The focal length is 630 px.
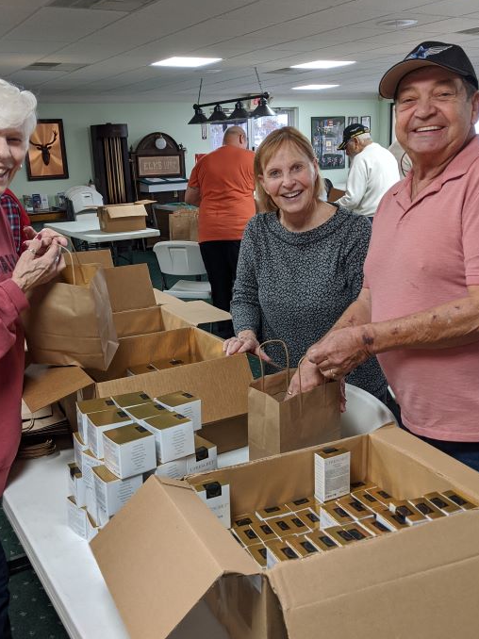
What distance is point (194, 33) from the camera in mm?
5569

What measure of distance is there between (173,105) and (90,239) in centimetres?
657

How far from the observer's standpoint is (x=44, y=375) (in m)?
1.55

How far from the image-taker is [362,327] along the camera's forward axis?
133 cm

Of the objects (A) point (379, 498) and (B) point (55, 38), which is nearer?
(A) point (379, 498)

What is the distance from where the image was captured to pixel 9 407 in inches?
53.2

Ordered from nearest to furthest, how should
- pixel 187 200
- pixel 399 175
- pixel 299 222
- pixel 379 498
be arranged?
1. pixel 379 498
2. pixel 299 222
3. pixel 187 200
4. pixel 399 175

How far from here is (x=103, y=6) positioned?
14.6ft

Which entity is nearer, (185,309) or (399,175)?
(185,309)

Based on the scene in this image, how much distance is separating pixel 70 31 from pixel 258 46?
81.3 inches

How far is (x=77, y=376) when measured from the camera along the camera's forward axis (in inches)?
59.7

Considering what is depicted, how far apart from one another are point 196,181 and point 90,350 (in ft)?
13.2

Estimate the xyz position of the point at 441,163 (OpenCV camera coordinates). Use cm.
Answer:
(45, -35, 141)

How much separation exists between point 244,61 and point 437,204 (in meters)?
6.77

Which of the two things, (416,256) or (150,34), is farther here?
(150,34)

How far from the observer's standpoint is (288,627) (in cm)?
76

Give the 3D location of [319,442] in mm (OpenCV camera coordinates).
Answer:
(176, 273, 1391)

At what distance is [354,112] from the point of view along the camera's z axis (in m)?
14.3

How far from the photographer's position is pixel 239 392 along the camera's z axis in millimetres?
1582

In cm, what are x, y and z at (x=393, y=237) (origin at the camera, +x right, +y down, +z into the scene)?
(35, -19, 144)

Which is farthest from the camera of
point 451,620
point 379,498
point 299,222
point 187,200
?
point 187,200

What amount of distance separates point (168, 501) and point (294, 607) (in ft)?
0.85

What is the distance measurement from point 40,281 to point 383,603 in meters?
0.95
